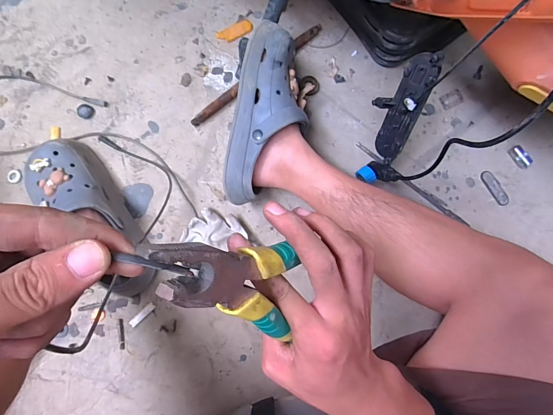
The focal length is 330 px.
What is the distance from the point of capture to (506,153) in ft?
1.955

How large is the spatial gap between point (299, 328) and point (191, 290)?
0.082 metres

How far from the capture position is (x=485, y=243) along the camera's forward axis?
342 mm

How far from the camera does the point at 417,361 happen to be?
349 millimetres

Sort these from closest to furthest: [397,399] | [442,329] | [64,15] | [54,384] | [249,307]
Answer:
[249,307]
[397,399]
[442,329]
[54,384]
[64,15]

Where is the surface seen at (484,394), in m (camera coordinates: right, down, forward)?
(0.180, 0.162, 0.282)

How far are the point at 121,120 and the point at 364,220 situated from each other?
44.8 centimetres

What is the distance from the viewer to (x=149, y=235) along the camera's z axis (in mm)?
552

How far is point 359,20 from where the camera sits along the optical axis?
55.0cm

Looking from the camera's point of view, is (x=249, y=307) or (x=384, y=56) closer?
(x=249, y=307)

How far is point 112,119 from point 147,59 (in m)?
0.126

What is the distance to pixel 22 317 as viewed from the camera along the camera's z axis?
12.3cm

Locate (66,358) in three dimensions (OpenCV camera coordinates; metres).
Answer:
(-0.343, 0.247, 0.532)

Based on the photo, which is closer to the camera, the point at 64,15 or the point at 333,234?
the point at 333,234

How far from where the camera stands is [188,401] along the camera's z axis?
530 millimetres

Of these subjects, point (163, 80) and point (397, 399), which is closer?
point (397, 399)

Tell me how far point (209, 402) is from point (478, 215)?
56.6cm

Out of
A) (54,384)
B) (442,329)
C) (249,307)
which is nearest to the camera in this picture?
(249,307)

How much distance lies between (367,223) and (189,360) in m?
0.367

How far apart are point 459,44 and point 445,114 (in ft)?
0.423

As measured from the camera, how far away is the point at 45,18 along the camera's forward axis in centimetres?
58.0

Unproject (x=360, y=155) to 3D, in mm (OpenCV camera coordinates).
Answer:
(150, -93, 580)

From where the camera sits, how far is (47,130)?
0.560m
